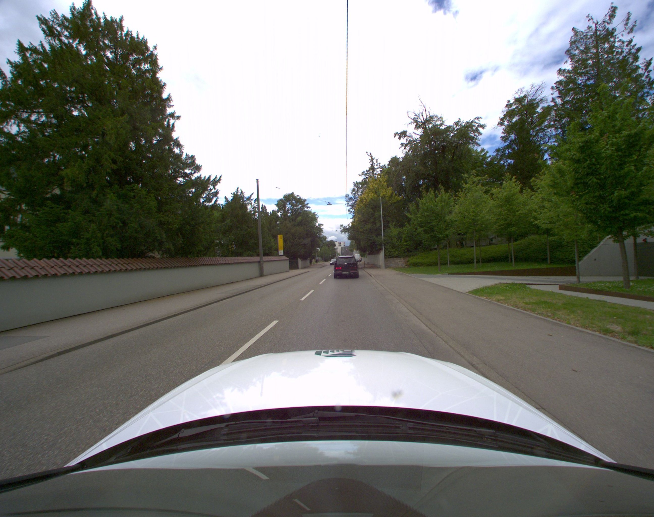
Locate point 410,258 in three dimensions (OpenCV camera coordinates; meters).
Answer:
(8.72, 0.14, 27.21)

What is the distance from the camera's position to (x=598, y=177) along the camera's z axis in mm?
7856

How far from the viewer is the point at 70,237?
908 centimetres

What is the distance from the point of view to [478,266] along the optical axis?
2165cm

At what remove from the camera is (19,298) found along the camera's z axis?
20.7ft

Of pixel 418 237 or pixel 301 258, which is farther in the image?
pixel 301 258

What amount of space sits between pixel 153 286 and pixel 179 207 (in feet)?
12.3

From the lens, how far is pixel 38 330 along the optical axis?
6101mm

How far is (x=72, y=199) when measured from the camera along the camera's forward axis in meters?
11.9

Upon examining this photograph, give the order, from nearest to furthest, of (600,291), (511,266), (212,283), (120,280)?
(600,291)
(120,280)
(212,283)
(511,266)

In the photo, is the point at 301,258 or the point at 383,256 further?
the point at 301,258

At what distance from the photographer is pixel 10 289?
20.2ft

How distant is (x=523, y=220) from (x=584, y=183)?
40.7ft

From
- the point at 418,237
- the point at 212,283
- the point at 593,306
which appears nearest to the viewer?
the point at 593,306

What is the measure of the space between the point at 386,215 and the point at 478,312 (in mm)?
25311

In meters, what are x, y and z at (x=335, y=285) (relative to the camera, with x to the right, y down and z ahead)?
(0.26, 1.65, 14.50)

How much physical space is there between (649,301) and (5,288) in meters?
16.6

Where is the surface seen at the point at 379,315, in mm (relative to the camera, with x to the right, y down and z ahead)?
(1278, 1529, 6538)

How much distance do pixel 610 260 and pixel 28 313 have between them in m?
30.4

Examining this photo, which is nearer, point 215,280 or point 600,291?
point 600,291

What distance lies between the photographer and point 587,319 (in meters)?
4.92

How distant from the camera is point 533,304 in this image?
21.2 ft

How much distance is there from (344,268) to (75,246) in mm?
13664
